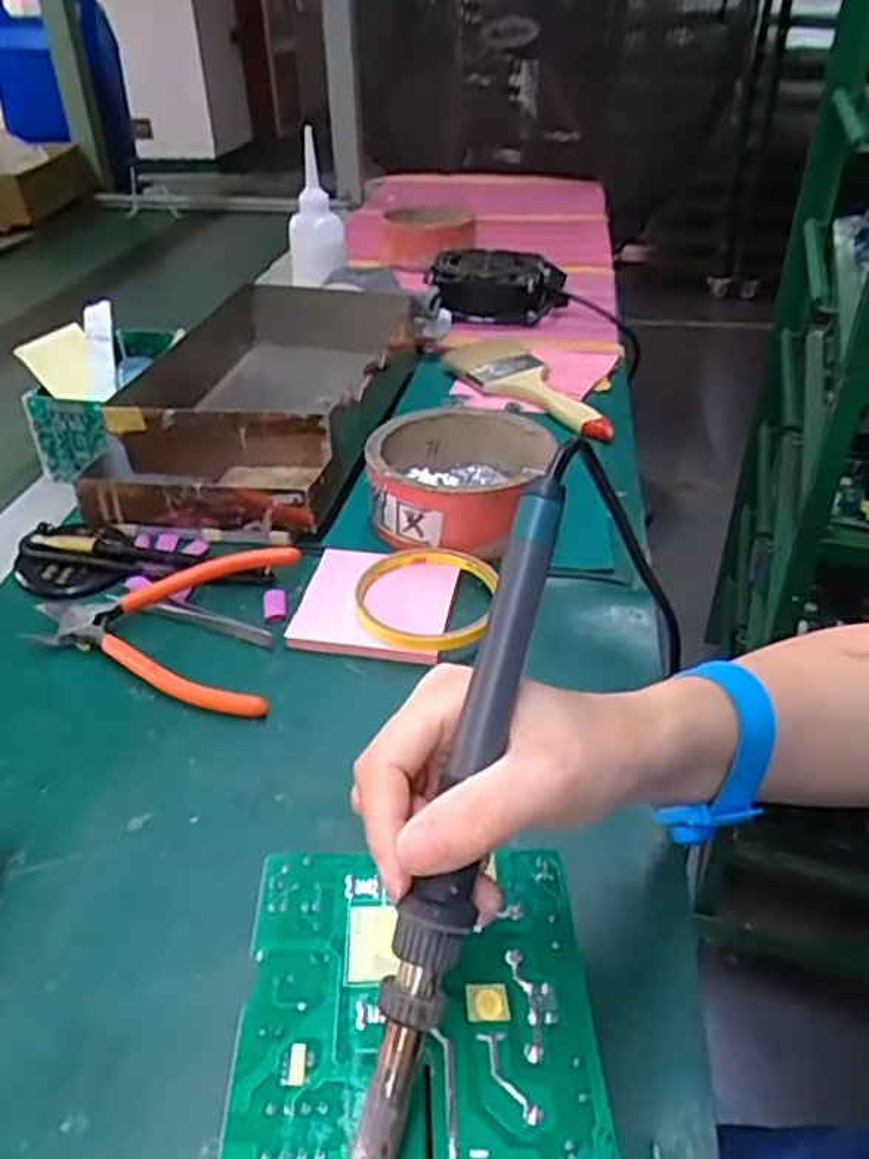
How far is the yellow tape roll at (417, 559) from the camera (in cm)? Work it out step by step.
Edges: (354, 591), (495, 591)
Physical size across the view ≈ 8.1 cm
Apparent size = 495 - 354 = 141 px
Focal length ≈ 830 px
Distance = focal length × physical size / apparent size = 830 × 8.1 / 141 = 47.7 cm
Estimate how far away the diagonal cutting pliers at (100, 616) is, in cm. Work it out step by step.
Edges: (28, 640), (299, 551)
Physical size across the view ≈ 15.8 cm
Apparent size = √((299 - 28)² + (640 - 551)²) = 285 px
Distance = focal length × physical size / apparent size = 830 × 15.8 / 285 = 46.0 cm
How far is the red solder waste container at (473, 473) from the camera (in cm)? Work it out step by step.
Edges: (364, 450), (557, 450)
Physical size across the view ≈ 12.8 cm
Apparent size = 557 - 364 = 193 px
Distance = focal length × physical size / apparent size = 830 × 12.8 / 193 = 55.0 cm
